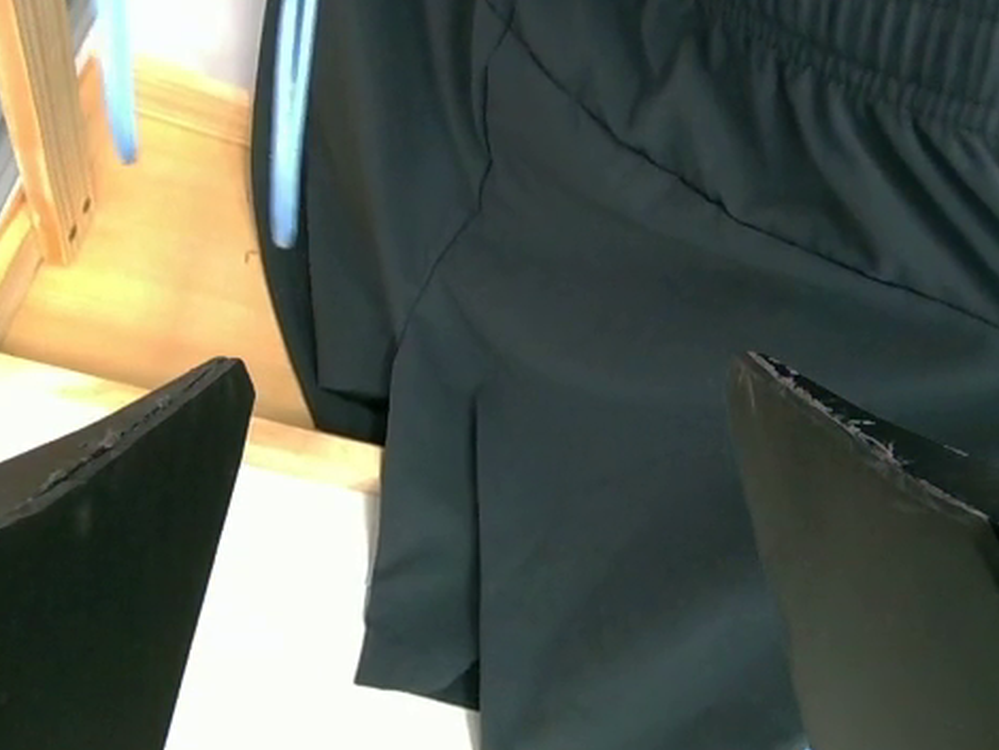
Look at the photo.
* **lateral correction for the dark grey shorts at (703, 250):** right
